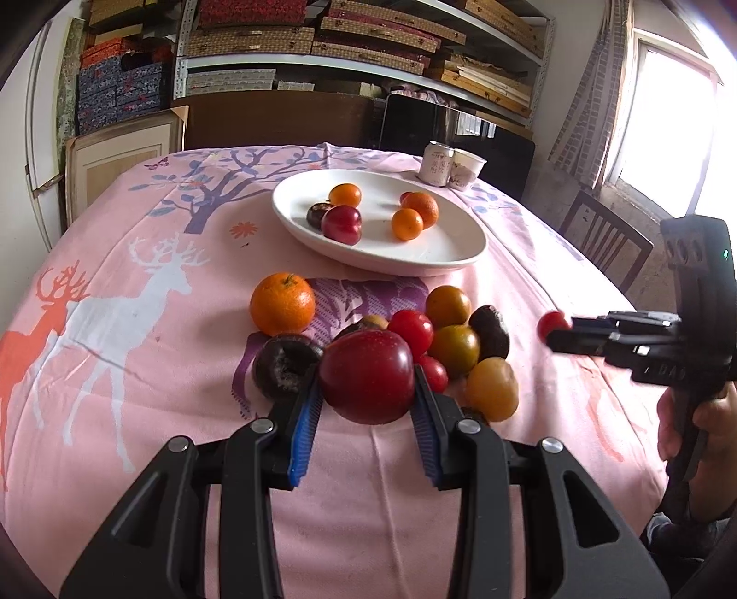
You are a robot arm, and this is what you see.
Determine the physical width of the dark red plum.
A. 66 mm B. 36 mm
B. 36 mm
which one is more distant the dark red plum or the pink deer-print cloth
A. the dark red plum B. the pink deer-print cloth
B. the pink deer-print cloth
How far off is the chair from whoever took this picture?
A. 714 mm B. 239 mm C. 413 mm
A. 714 mm
